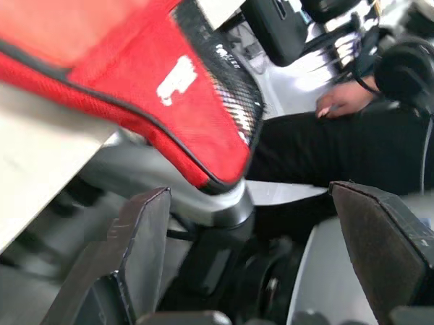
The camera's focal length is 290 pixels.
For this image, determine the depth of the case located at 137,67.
15.2 cm
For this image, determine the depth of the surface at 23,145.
12.5 cm
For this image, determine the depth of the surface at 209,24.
21.0 cm
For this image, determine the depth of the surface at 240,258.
30.9 cm
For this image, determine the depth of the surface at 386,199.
7.8 cm
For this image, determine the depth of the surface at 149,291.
7.5 cm
